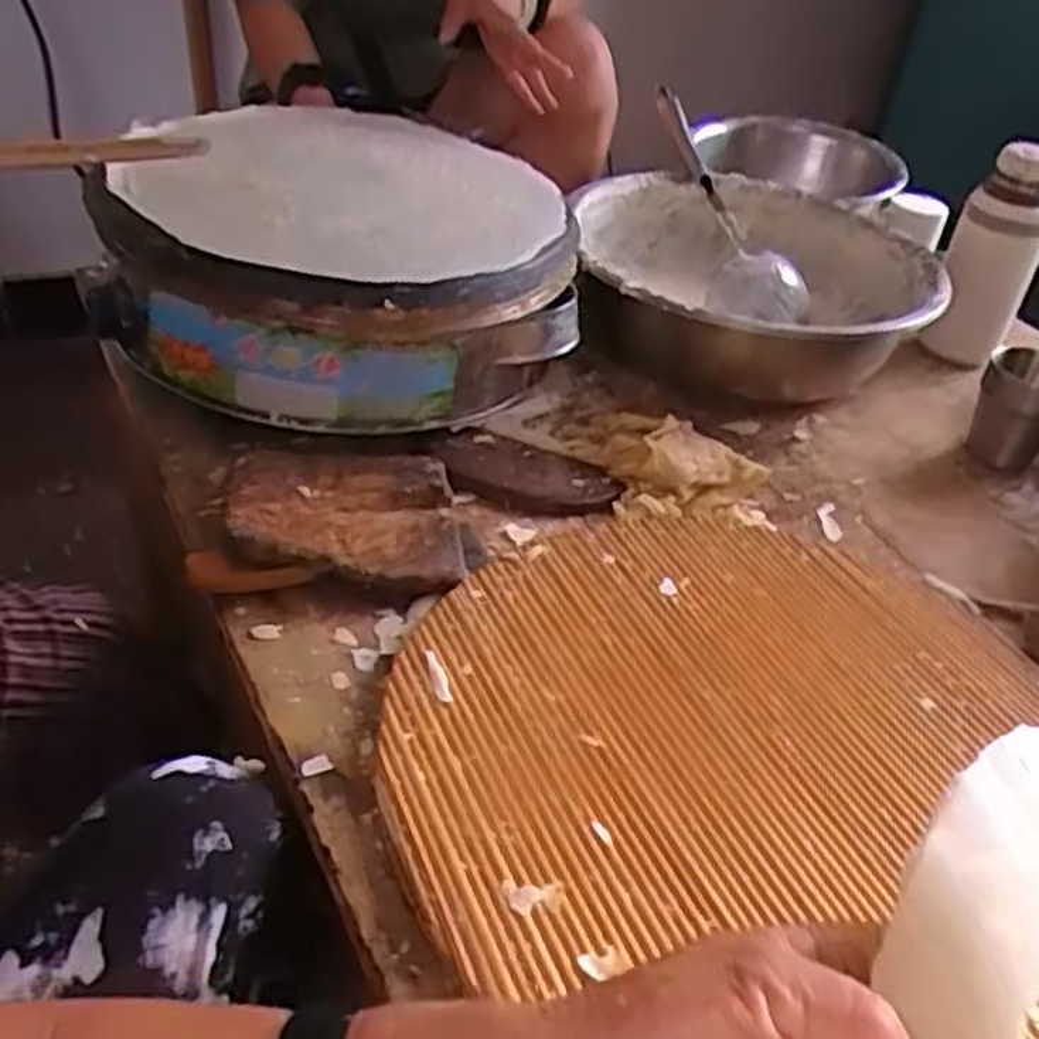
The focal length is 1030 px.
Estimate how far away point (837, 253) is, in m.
0.949
